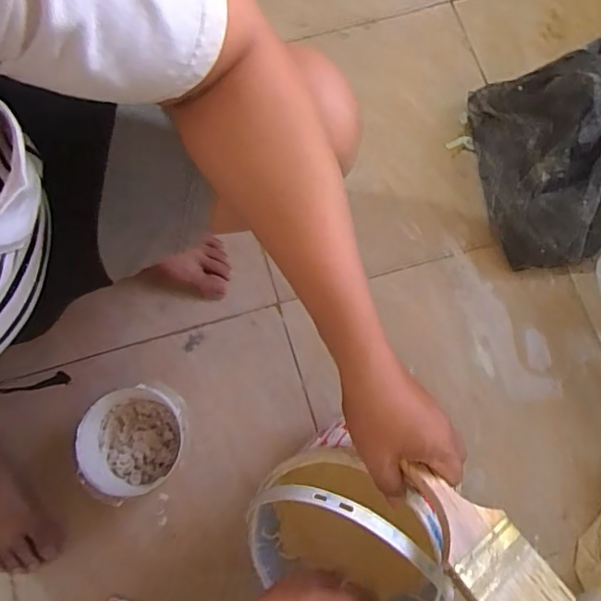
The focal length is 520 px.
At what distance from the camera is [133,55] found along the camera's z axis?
0.26 metres

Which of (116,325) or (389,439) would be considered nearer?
(389,439)

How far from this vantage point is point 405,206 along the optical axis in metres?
0.76

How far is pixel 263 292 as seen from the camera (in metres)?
0.72

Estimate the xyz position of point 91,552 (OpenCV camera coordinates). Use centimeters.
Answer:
(-27.0, 32.5, 67.7)

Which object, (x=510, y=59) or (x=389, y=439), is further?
(x=510, y=59)

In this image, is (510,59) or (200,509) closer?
(200,509)

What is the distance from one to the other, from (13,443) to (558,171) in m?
0.76

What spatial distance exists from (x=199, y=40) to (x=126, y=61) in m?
0.04

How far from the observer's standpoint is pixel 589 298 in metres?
0.72

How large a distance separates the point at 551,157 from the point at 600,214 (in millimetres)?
119

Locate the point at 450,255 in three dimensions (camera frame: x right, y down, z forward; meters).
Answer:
(0.211, -0.063, 0.738)

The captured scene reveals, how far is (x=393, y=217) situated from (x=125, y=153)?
434 millimetres

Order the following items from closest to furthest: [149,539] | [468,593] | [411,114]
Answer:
[468,593] → [149,539] → [411,114]

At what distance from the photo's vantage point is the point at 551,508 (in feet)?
2.23

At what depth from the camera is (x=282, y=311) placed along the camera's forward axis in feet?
2.37

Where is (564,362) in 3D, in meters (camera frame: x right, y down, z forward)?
(0.378, 0.089, 0.752)

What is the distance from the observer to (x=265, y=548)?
508 millimetres

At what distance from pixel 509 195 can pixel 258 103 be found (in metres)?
0.50

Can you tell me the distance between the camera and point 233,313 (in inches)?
28.45

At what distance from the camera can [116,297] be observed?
72.7 cm

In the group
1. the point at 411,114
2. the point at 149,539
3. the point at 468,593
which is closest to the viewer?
the point at 468,593

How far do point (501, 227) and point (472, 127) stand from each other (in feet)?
0.55
